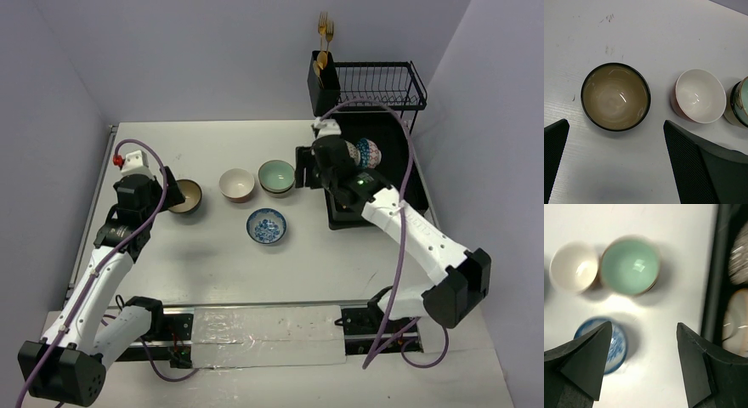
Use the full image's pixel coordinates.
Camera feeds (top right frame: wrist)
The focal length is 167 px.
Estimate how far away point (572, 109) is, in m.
0.332
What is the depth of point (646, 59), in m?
0.394
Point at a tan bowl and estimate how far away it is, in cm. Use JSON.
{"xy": [615, 97], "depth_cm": 34.0}
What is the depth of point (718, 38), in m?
0.460
